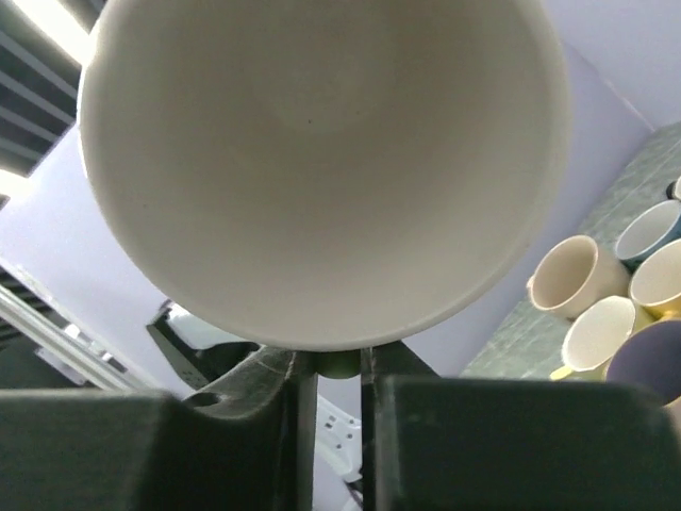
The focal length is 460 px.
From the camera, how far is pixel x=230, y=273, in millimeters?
Approximately 101 millimeters
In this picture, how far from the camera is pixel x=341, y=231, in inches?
Approximately 4.5 inches
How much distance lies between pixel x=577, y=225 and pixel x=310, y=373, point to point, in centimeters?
Approximately 91.6 centimeters
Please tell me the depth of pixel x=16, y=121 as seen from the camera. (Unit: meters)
Approximately 2.777 meters
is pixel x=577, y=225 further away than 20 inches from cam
Yes
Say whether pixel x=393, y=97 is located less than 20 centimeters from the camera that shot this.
Yes
